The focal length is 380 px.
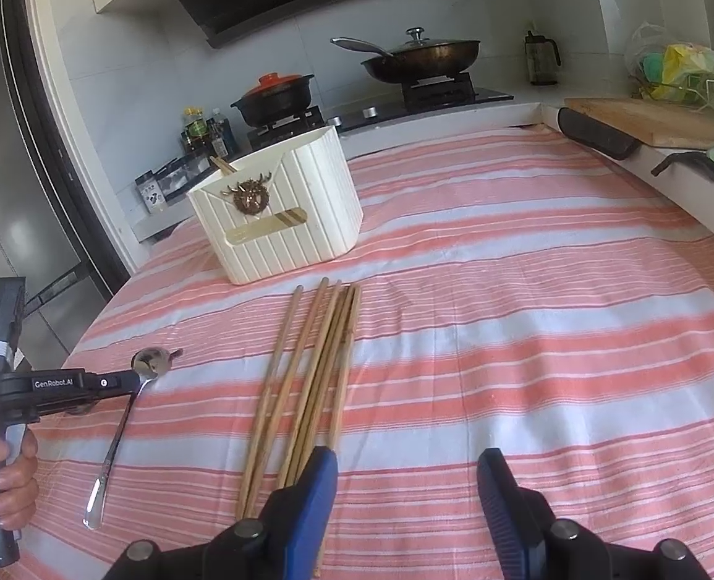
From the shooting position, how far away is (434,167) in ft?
1.892

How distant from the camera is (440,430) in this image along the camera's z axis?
0.630 feet

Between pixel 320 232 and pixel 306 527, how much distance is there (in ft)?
1.095

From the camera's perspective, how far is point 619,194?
0.357m

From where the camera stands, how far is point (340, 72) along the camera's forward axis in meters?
1.192

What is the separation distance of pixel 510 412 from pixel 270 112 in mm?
1039

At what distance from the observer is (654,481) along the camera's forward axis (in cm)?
11.8

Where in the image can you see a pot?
(273, 98)

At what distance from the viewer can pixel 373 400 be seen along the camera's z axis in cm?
22.7

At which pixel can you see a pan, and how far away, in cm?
(418,57), 80.6 cm

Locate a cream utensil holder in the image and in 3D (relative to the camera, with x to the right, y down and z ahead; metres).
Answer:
(282,218), at (-0.077, -0.075, 0.386)

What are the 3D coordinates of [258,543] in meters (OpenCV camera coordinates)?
(-0.024, 0.054, 0.068)

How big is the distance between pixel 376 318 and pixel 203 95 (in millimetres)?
1373

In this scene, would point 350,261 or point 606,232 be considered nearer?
point 606,232

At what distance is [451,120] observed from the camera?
0.719m

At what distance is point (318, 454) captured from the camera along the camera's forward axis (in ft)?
0.368

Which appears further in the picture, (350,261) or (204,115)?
(204,115)

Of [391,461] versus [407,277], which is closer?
[391,461]

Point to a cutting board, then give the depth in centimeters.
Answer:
(652, 121), 35.1 centimeters

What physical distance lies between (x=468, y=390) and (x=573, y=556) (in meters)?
0.156

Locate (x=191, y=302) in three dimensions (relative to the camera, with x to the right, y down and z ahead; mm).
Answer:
(-209, 9, 447)
